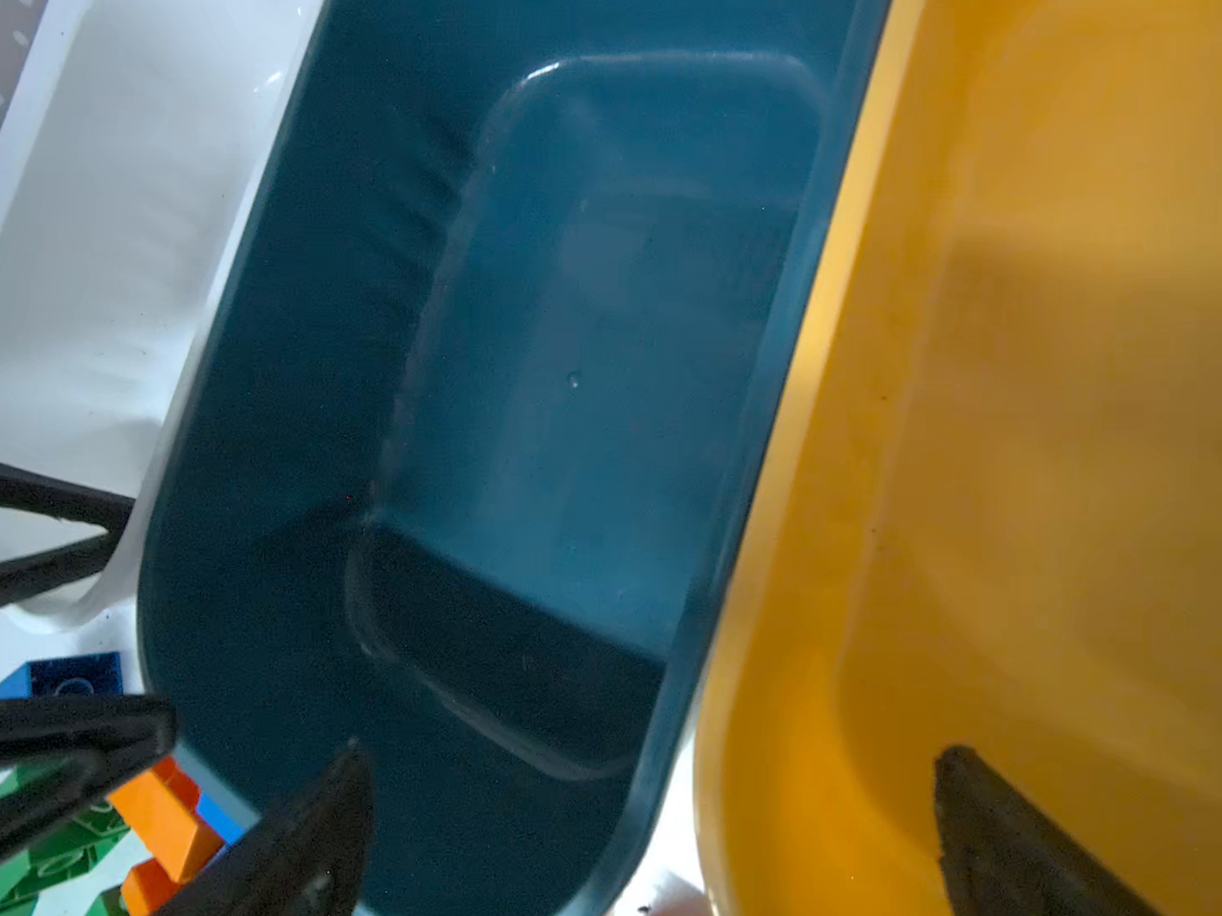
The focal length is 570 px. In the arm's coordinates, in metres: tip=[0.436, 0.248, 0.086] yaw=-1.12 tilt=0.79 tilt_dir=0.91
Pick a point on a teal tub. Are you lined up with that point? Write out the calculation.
Teal tub: pixel (549, 349)
Going straight down, the gripper lands at: (655, 770)
Gap right in the picture ~ -0.063 m
Gap up in the picture ~ 0.103 m
Picture right, in the arm's axes = (cos(yaw), sin(yaw)) = (cos(-1.12), sin(-1.12)) = (0.436, -0.900)
Picture up, in the arm's axes = (-sin(yaw), cos(yaw)) = (0.900, 0.436)
Move = gap right * picture right + gap up * picture up = -0.063 * (0.436, -0.900) + 0.103 * (0.900, 0.436) = (0.065, 0.102) m
Goal = tip + move = (0.436, 0.248) + (0.065, 0.102) = (0.501, 0.350) m
Length of the move = sqrt(0.065**2 + 0.102**2) = 0.121 m
Lined up (within 0.02 m)? 0.121 >= 0.02, so no
